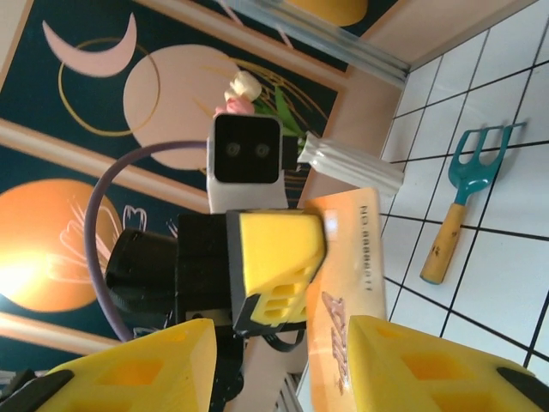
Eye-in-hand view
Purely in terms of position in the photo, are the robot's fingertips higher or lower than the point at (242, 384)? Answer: Higher
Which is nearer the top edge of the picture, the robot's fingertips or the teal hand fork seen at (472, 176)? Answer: The teal hand fork seen at (472, 176)
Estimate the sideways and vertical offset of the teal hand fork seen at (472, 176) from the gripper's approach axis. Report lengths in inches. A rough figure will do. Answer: Right 9 in, down 3 in
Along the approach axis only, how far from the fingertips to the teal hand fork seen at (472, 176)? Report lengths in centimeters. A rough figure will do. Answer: Around 30 cm
